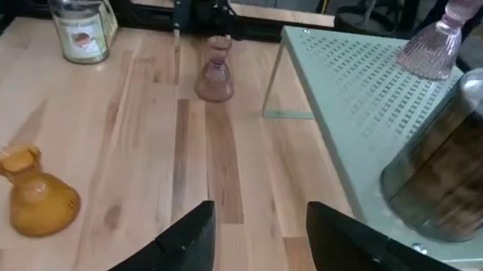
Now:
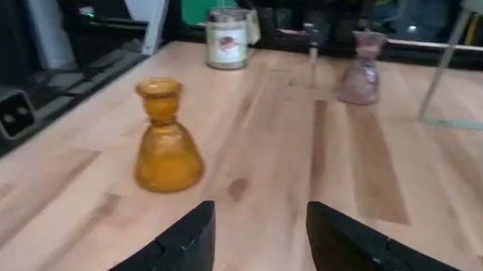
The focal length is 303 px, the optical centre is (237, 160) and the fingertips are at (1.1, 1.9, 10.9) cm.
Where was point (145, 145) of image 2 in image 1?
[16, 200]
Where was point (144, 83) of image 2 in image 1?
[1, 158]
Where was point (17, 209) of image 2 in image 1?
out of view
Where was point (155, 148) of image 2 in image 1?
[26, 200]
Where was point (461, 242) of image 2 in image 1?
[274, 230]
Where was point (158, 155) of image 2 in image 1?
[30, 205]
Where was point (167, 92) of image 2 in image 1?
[24, 167]
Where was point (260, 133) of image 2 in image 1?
[128, 150]
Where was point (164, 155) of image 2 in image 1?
[36, 203]
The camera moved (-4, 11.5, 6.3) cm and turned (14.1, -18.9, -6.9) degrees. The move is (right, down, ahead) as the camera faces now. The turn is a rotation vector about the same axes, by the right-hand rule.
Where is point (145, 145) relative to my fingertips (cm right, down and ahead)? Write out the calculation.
Match in image 1: (16, 200)
Lens distortion: small
Corrected for the turn = (16, 200) rotated by (-14.1, 18.9, 6.9) degrees = (130, 248)
Disparity in y = 248 − 145 = 103 px
Pixels from centre = 248 − 160 = 88 px
Depth = (focal length × move down − pixels from centre × move ahead) / disparity = (303 × 11.5 − 88 × 6.3) / 103 = (3484.5 − 554.4) / 103 = 2930.1 / 103 = 28.4 cm
Right of the camera = (x − centre x) × depth / focal length = (145 − 237) × 28.4 / 303 = -8.6 cm
Down from the camera = (y − centre y) × depth / focal length = (145 − 160) × 28.4 / 303 = -1.4 cm
From the fingertips = (right, down, depth) − fingertips = (-8.6, -1.4, 28.4) − (1.1, 1.9, 10.9) = (-9.7, -3.3, 17.5) cm
Is that point where the fingertips would close? no
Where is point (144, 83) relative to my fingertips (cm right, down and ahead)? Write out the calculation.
Match in image 1: (1, 158)
Lens distortion: small
Corrected for the turn = (1, 158) rotated by (-14.1, 18.9, 6.9) degrees = (128, 209)
Disparity in y = 209 − 83 = 126 px
Pixels from centre = 209 − 160 = 49 px
Depth = (focal length × move down − pixels from centre × move ahead) / disparity = (303 × 11.5 − 49 × 6.3) / 126 = (3484.5 − 308.7) / 126 = 3175.8 / 126 = 25.2 cm
Right of the camera = (x − centre x) × depth / focal length = (144 − 237) × 25.2 / 303 = -7.7 cm
Down from the camera = (y − centre y) × depth / focal length = (83 − 160) × 25.2 / 303 = -6.4 cm
From the fingertips = (right, down, depth) − fingertips = (-7.7, -6.4, 25.2) − (1.1, 1.9, 10.9) = (-8.8, -8.3, 14.3) cm
Is that point where the fingertips would close? no
